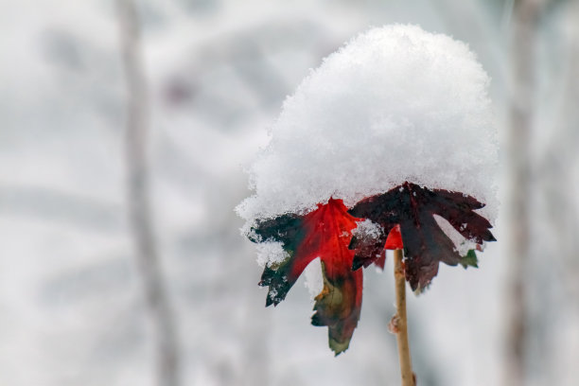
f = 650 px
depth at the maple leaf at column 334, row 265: 8.7 in
